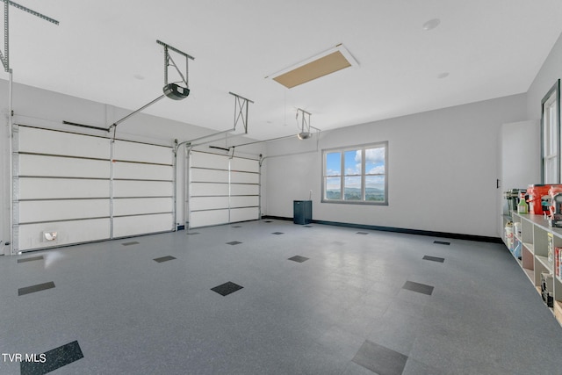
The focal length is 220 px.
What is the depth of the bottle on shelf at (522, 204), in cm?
268.8
